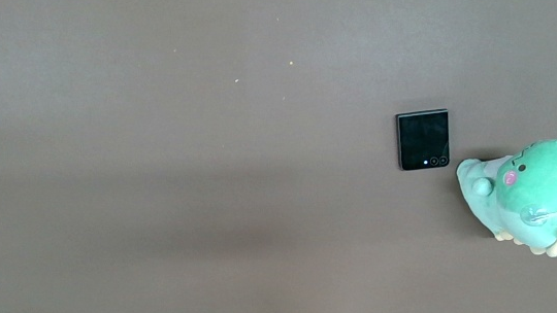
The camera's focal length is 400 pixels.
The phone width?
roughly 70 millimeters

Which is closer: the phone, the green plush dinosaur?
the green plush dinosaur

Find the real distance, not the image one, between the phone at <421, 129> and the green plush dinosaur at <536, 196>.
roughly 190 millimeters

